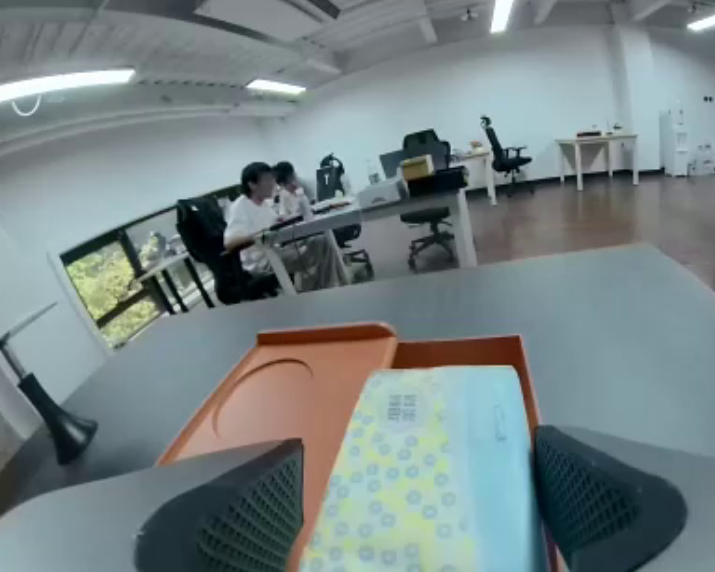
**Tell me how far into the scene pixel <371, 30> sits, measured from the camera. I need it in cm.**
About 319.6 cm from the camera.

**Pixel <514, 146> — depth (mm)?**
About 3574 mm from the camera.

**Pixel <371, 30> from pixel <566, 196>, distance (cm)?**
Looks like 354.7 cm.

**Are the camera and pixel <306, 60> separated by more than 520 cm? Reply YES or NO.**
NO.

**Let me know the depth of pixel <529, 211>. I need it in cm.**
About 277.3 cm.

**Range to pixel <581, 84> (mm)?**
Around 2754 mm.

